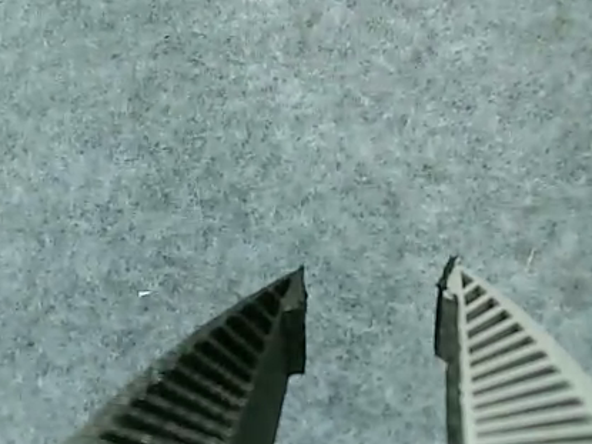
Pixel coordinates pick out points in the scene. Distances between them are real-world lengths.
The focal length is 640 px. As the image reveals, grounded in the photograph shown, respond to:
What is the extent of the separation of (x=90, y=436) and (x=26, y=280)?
0.124 meters

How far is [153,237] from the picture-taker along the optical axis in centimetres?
18.6

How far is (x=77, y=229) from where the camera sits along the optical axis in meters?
0.196

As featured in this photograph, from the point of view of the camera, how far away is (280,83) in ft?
0.597

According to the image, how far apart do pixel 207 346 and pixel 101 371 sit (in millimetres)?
88

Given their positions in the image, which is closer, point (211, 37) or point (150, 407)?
point (150, 407)

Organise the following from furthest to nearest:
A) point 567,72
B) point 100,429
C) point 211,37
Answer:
1. point 211,37
2. point 567,72
3. point 100,429

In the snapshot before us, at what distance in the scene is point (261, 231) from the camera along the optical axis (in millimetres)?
174

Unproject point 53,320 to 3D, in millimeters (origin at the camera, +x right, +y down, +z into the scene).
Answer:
(-70, 28, 192)

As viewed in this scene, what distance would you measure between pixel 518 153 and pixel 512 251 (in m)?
0.024

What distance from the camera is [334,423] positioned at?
0.513ft

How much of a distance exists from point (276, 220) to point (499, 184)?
5.9cm

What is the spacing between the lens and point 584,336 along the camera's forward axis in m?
0.141

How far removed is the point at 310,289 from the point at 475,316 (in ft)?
0.205

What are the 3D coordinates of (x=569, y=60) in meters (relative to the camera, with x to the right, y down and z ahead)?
(0.068, -0.040, 0.155)

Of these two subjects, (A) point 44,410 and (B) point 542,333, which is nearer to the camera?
(B) point 542,333

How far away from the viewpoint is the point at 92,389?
183 mm

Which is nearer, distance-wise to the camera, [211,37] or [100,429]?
[100,429]

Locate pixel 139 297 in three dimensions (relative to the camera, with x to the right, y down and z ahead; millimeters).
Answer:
(-44, 21, 184)

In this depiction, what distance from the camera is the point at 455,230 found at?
15.6cm

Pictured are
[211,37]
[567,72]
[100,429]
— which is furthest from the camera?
[211,37]

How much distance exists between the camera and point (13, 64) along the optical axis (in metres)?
0.220

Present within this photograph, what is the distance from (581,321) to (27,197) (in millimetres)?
163
